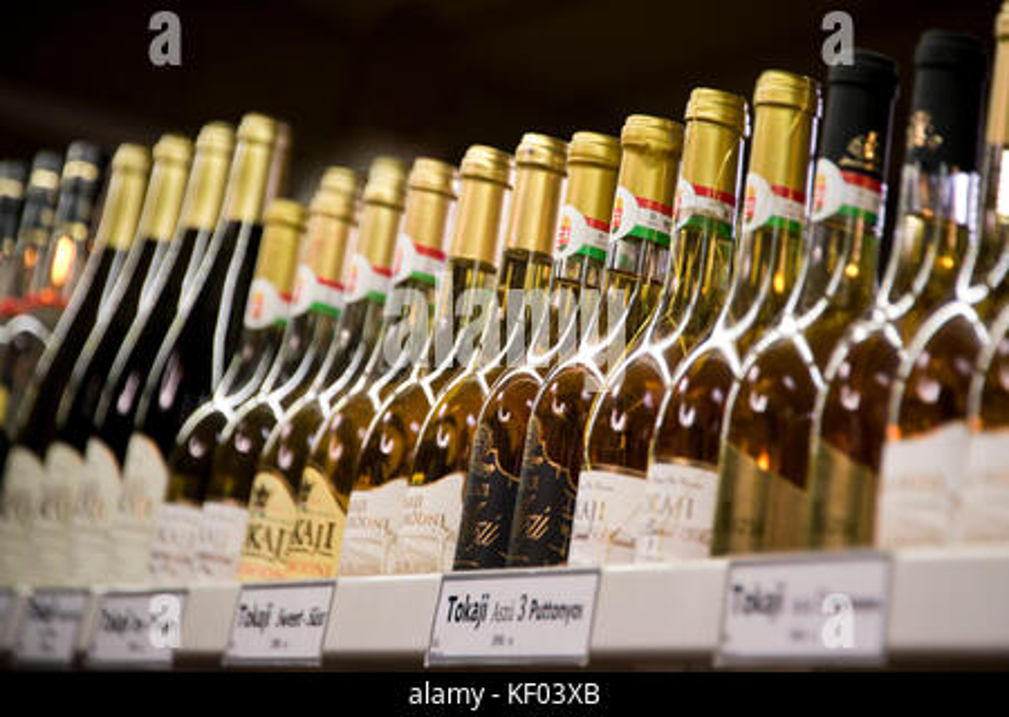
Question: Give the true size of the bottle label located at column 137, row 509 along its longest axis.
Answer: 0.1 metres

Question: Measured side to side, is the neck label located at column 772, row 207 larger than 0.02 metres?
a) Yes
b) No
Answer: a

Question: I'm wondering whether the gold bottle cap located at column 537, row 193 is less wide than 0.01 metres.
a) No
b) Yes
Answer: a

